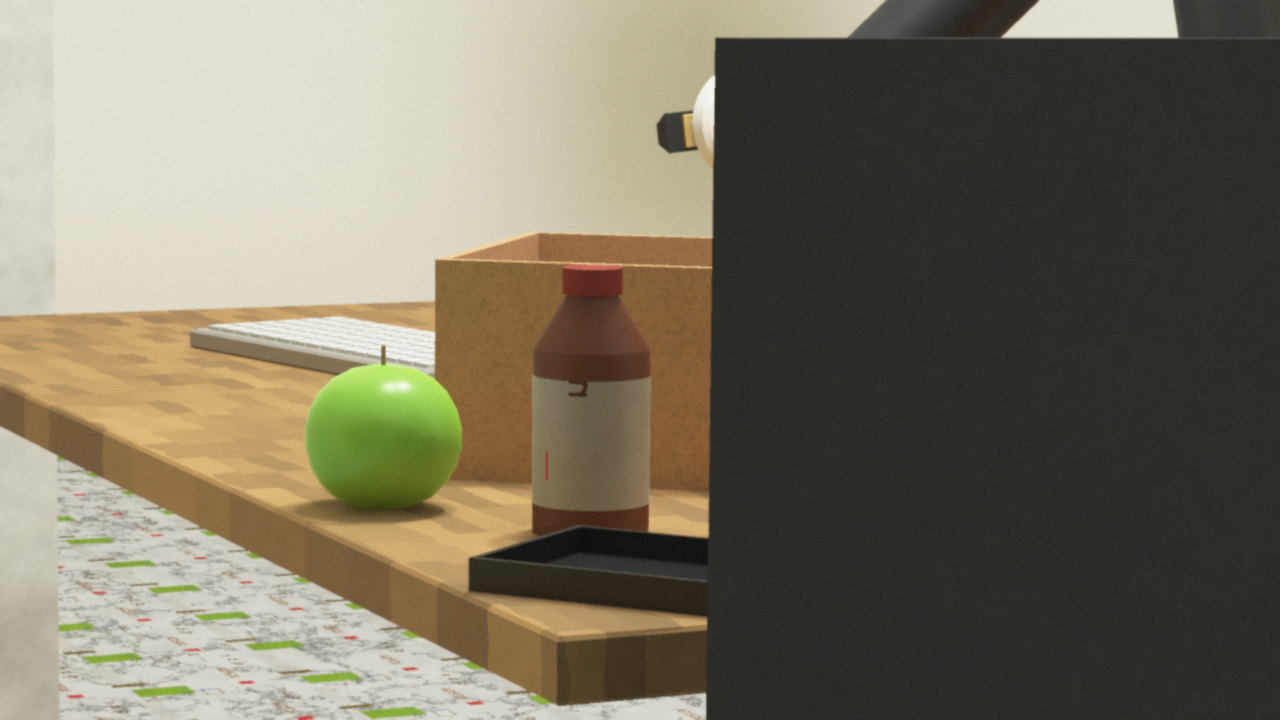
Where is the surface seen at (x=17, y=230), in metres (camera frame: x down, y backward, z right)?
(-0.114, -3.038, -0.549)

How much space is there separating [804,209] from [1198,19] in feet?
2.945

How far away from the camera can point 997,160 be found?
129.7cm

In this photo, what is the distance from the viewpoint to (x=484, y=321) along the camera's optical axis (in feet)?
6.109

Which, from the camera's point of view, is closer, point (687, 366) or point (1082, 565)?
point (1082, 565)

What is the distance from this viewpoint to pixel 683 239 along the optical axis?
6.662 ft

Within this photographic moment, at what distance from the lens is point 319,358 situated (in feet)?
7.699

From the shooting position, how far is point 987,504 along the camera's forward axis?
1.312 metres

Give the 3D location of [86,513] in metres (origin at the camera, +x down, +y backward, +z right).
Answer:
(0.245, -5.484, -0.882)

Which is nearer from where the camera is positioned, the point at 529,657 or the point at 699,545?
the point at 529,657

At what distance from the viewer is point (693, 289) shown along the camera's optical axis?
1.833 meters

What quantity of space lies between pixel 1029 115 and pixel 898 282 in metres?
0.083

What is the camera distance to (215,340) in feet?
8.057

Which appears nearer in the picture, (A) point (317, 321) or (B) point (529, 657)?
(B) point (529, 657)

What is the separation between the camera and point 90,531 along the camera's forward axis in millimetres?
5314

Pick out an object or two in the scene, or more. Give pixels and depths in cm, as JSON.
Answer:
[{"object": "bottle", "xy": [591, 409], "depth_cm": 167.4}]

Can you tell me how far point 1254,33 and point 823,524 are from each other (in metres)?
0.905

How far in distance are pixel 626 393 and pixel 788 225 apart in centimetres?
42.6
